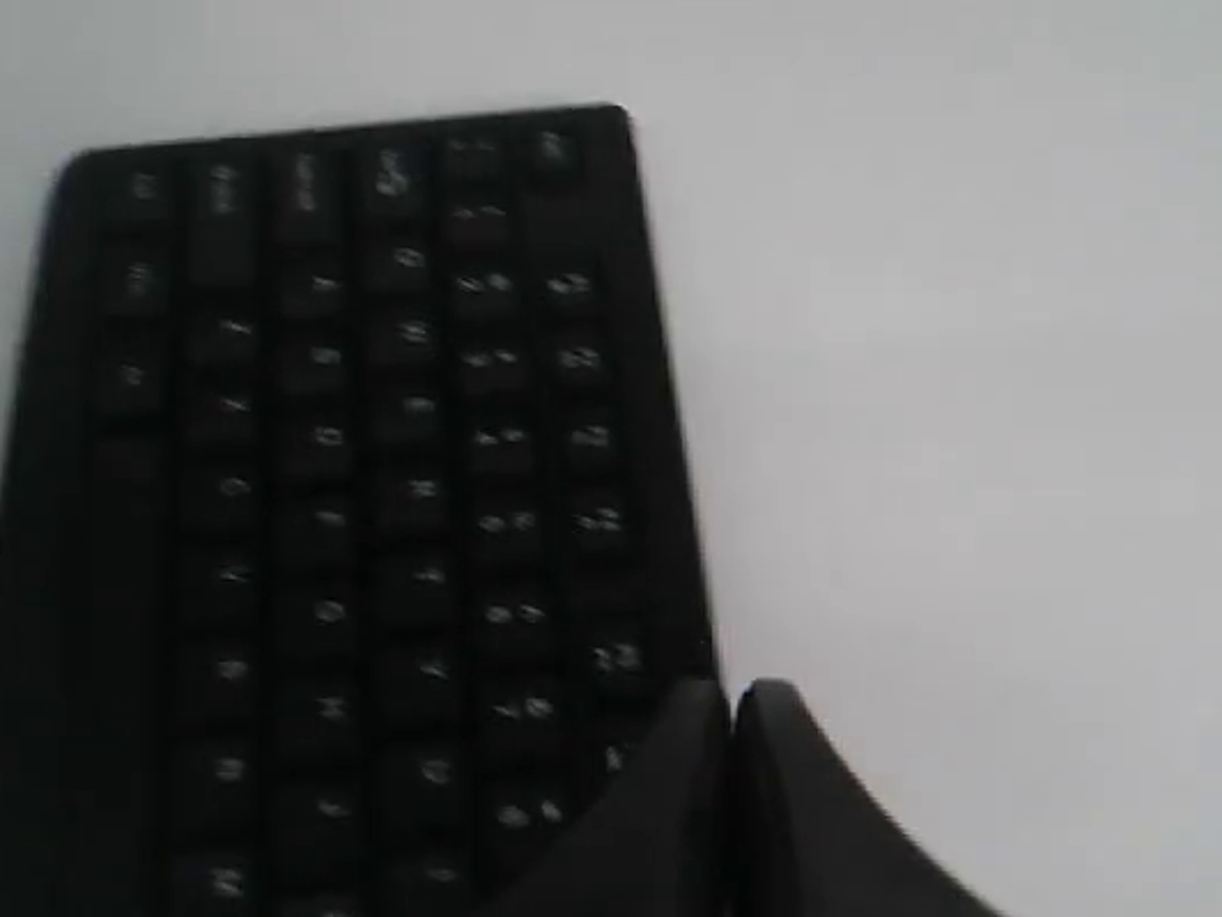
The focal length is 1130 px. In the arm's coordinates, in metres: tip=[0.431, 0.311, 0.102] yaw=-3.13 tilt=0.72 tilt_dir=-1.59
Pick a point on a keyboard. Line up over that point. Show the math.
Keyboard: pixel (347, 607)
Where the gripper would land: (695, 879)
Offset right in the picture ≈ -0.069 m
Offset up in the picture ≈ 0.050 m
Picture right, in the arm's axes = (cos(yaw), sin(yaw)) = (cos(-3.13), sin(-3.13)) = (-1.000, -0.012)
Picture up, in the arm's axes = (-sin(yaw), cos(yaw)) = (0.012, -1.000)
Move = offset right × picture right + offset up × picture up = -0.069 × (-1.000, -0.012) + 0.050 × (0.012, -1.000) = (0.070, -0.049) m
New position = tip + move = (0.431, 0.311) + (0.070, -0.049) = (0.501, 0.262) m
Distance to move = √(0.070² + (-0.049)²) = 0.085 m
Already lined up (within 0.02 m)? 0.085 ≥ 0.02, so no
